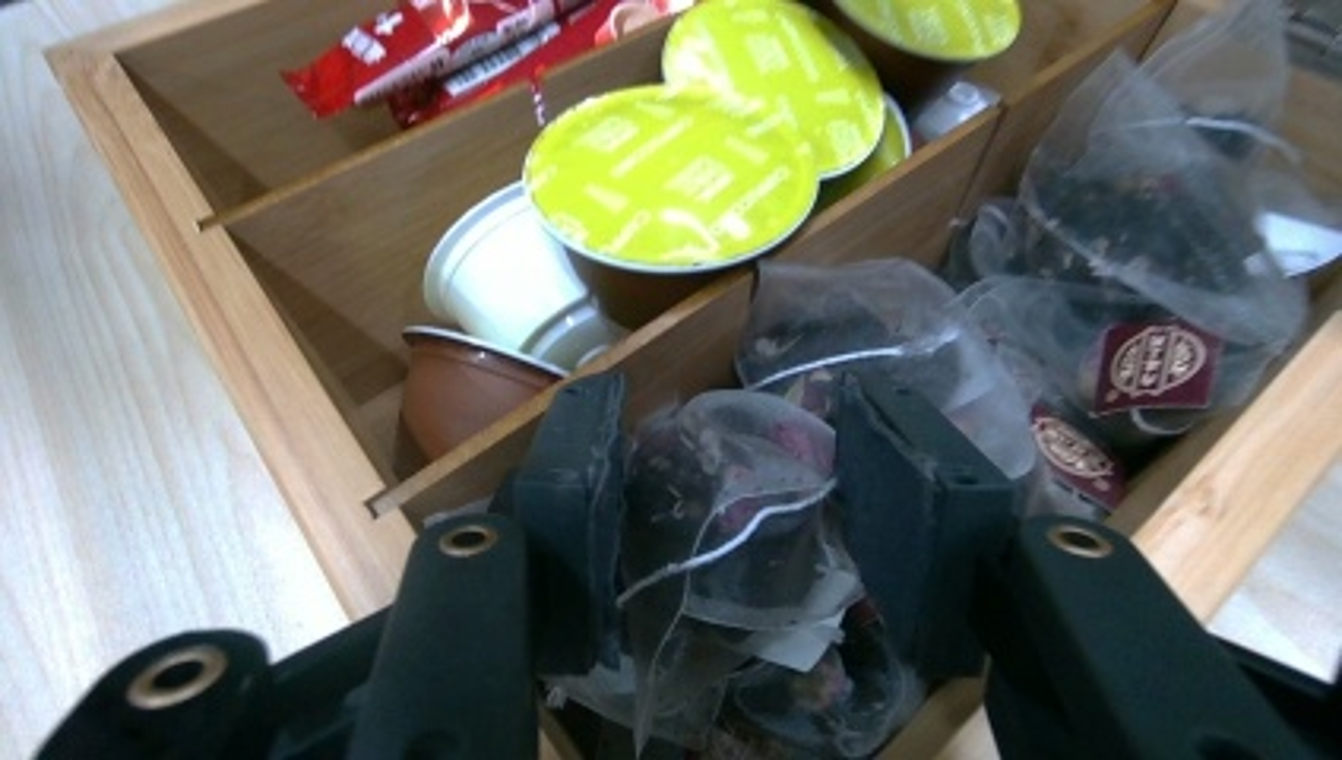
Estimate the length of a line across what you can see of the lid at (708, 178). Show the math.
True size ~ 5.2 cm
Endpoints: (523, 178), (815, 178)
Size in pixels = 815 - 523 = 292 px
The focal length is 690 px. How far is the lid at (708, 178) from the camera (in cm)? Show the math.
Distance from the camera = focal length * true size / size in pixels = 690 * 5.2 / 292 = 12.3 cm
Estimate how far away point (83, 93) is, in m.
0.145
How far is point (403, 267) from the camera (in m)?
0.154
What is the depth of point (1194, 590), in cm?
8.7
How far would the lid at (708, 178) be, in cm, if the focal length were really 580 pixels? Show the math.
Distance from the camera = focal length * true size / size in pixels = 580 * 5.2 / 292 = 10.3 cm
